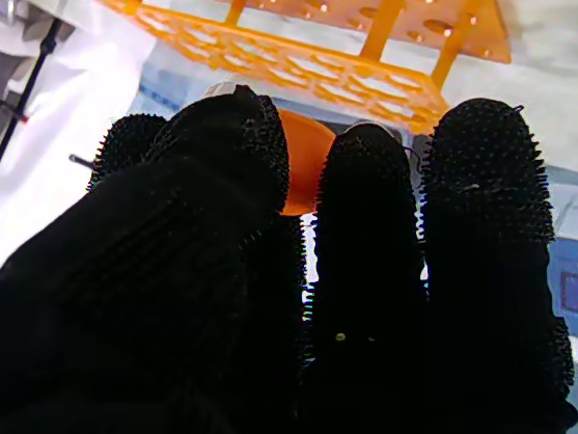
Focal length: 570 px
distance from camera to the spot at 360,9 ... 31.5 centimeters
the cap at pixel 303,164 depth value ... 12.9 centimeters
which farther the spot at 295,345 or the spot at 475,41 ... the spot at 475,41
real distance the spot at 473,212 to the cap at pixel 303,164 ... 3.9 centimeters
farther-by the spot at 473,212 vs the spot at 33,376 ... 4.9 centimeters
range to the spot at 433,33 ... 30.8 centimeters
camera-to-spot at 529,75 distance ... 33.2 centimeters
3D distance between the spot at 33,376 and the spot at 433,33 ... 29.0 centimeters
